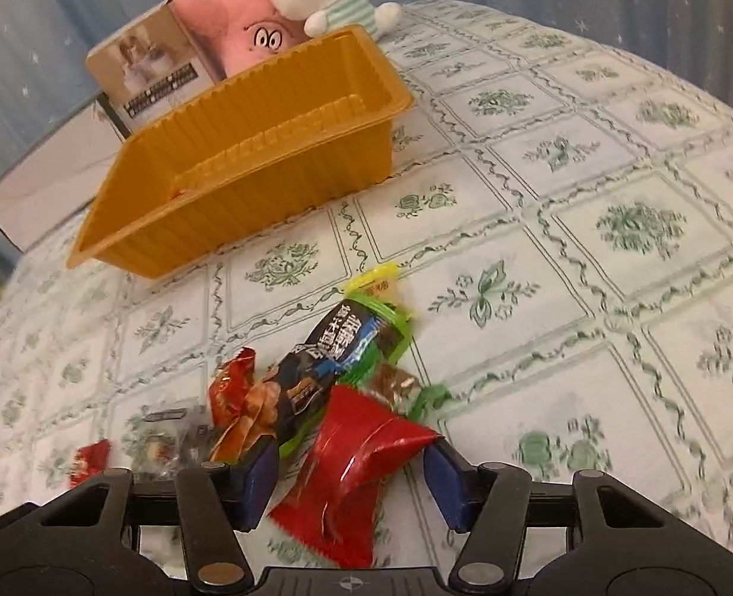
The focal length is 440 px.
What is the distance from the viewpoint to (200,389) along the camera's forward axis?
0.777 feet

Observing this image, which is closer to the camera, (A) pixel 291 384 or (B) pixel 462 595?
(B) pixel 462 595

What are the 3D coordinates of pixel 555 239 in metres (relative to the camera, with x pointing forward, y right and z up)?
(0.217, 0.099, 0.032)

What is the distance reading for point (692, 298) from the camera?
0.544 ft

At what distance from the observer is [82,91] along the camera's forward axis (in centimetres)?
72.0

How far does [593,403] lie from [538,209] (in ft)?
0.391

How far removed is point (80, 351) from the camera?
312 mm

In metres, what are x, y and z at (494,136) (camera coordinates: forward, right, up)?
(0.293, 0.091, 0.116)

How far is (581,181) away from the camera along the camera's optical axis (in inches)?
9.33

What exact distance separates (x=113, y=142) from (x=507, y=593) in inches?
24.50

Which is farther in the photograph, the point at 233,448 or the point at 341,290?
the point at 341,290

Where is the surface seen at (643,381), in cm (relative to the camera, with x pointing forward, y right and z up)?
(15.4, 11.4, -3.2)

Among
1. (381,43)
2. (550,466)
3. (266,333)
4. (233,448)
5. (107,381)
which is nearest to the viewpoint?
(550,466)

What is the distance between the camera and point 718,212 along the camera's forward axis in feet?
0.614

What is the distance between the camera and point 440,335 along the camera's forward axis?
0.673 ft

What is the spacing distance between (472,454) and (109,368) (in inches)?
10.23

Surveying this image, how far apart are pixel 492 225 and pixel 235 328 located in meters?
0.161

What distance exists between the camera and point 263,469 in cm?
11.0

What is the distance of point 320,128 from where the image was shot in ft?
1.255

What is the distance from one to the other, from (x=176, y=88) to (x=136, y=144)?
14.9 cm

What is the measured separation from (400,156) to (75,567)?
1.017 feet

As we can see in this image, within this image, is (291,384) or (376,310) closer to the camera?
(291,384)

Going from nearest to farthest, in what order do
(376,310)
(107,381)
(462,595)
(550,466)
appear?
(462,595) < (550,466) < (376,310) < (107,381)
